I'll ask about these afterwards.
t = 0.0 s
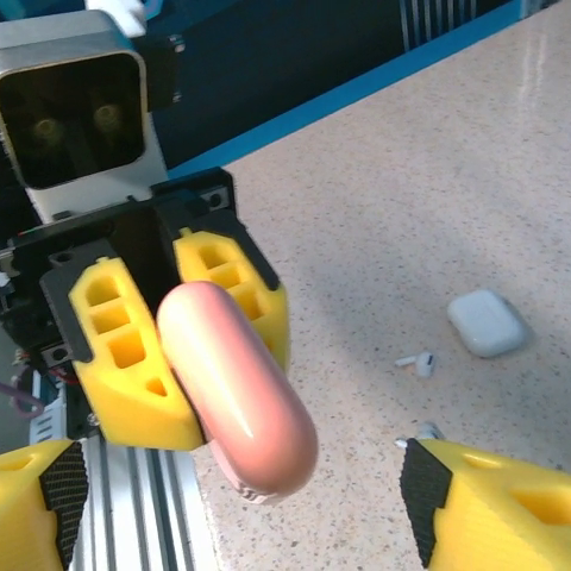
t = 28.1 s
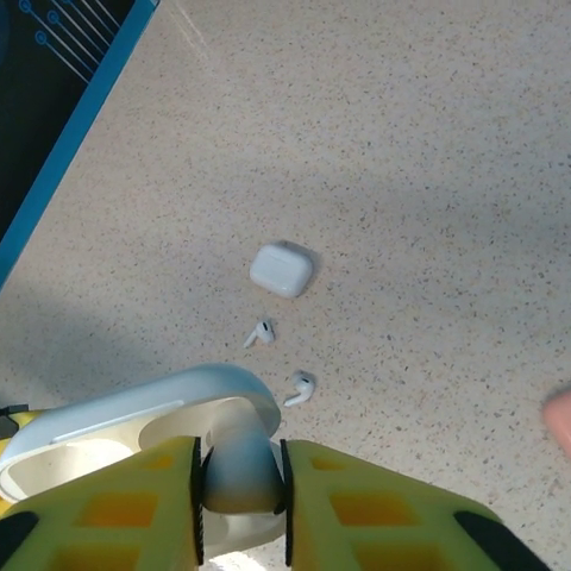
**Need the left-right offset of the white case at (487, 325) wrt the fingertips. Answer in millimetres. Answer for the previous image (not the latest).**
Right: 202 mm.

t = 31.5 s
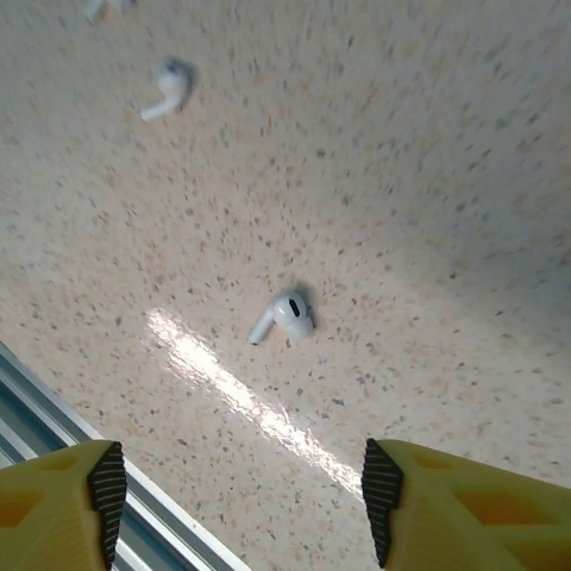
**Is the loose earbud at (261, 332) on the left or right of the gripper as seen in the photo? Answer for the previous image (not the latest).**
Right.

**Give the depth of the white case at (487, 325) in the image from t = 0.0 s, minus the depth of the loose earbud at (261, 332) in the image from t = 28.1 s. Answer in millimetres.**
-58 mm.

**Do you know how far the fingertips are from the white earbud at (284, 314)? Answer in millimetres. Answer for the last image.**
About 115 mm.

